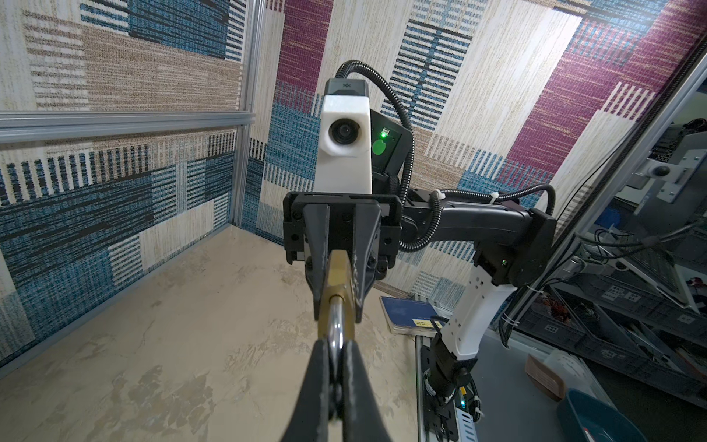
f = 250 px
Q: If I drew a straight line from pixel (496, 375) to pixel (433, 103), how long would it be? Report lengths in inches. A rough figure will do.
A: 28
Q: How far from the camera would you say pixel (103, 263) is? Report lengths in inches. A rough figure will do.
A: 21
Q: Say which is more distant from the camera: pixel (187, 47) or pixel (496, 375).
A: pixel (496, 375)
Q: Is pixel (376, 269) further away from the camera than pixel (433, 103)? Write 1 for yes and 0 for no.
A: 0
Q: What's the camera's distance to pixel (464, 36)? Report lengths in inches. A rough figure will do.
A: 24
